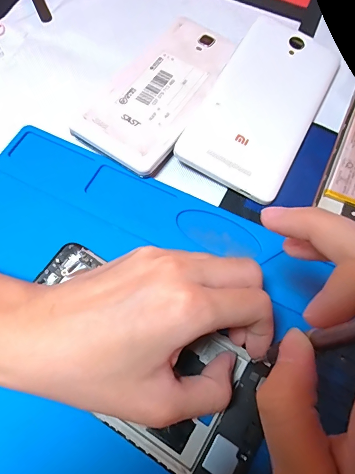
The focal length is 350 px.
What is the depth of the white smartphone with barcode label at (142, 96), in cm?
26.4
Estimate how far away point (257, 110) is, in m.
0.251
